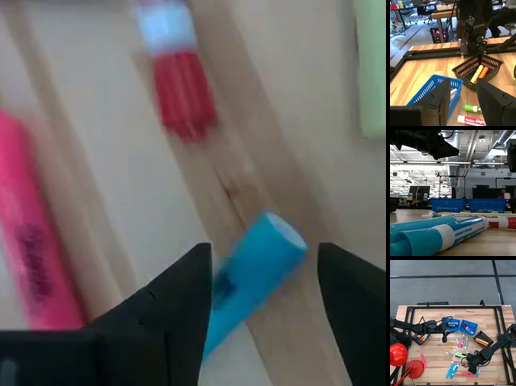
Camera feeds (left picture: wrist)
### fingers to the pink marker at (x=11, y=219) how far
9.4 centimetres from the fingertips.

### Need depth of the blue marker at (x=247, y=267) from the camera.
Somewhere near 10.6 centimetres.

### Relative to the gripper, how far over to the left or right is the blue marker at (x=247, y=267)?
It comes to 0.6 centimetres to the left.

